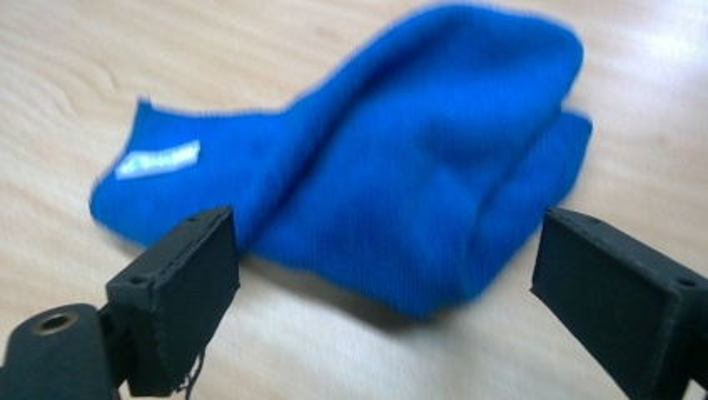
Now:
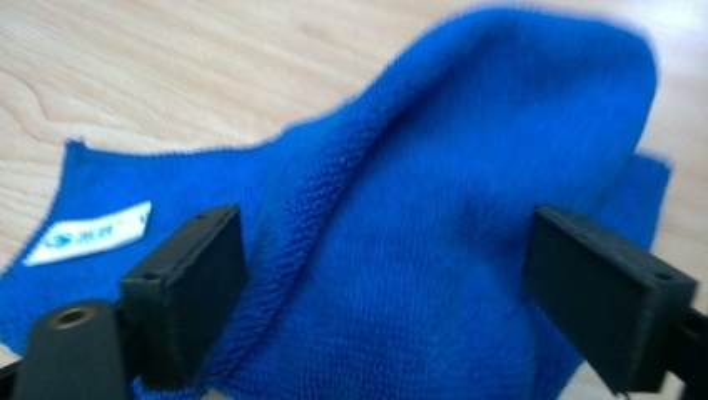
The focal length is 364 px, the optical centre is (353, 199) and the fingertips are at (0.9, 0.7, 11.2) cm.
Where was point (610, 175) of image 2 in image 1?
[539, 121]
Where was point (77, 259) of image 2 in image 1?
[149, 177]
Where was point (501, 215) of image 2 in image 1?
[452, 145]
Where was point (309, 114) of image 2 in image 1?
[311, 83]
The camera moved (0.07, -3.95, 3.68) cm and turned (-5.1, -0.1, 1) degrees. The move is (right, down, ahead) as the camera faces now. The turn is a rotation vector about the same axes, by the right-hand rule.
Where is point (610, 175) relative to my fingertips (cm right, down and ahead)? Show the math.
In image 1: (539, 121)
Lens distortion: small
Corrected for the turn = (539, 121) rotated by (5.1, 0.1, -1) degrees = (543, 83)
Parallax in y = 83 - 175 = -92 px
Pixels from centre = 83 - 199 = -116 px
Depth = (focal length × move down - pixels from centre × move ahead) / parallax = (364 × (-3.95) - (-116) × 3.68) / (-92) = (-1437.8 - (-426.88)) / (-92) = -1010.92 / (-92) = 11.0 cm
Right of the camera = (x - centre x) × depth / focal length = (610 - 353) × 11.0 / 364 = 7.8 cm
Down from the camera = (y - centre y) × depth / focal length = (175 - 199) × 11.0 / 364 = -0.7 cm
Offset = (right, down, depth) - fingertips = (7.8, -0.7, 11.0) - (0.9, 0.7, 11.2) = (6.9, -1.4, -0.2) cm
Between the fingers? no
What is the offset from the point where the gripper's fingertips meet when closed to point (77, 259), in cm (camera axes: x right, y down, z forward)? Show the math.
In image 1: (149, 177)
Lens distortion: small
Corrected for the turn = (149, 177) rotated by (5.1, 0.1, -1) degrees = (147, 148)
Parallax in y = 148 - 259 = -111 px
Pixels from centre = 148 - 199 = -51 px
Depth = (focal length × move down - pixels from centre × move ahead) / parallax = (364 × (-3.95) - (-51) × 3.68) / (-111) = (-1437.8 - (-187.68)) / (-111) = -1250.12 / (-111) = 11.3 cm
Right of the camera = (x - centre x) × depth / focal length = (77 - 353) × 11.3 / 364 = -8.6 cm
Down from the camera = (y - centre y) × depth / focal length = (259 - 199) × 11.3 / 364 = 1.9 cm
Offset = (right, down, depth) - fingertips = (-8.6, 1.9, 11.3) - (0.9, 0.7, 11.2) = (-9.5, 1.2, 0.1) cm
Between the fingers? no
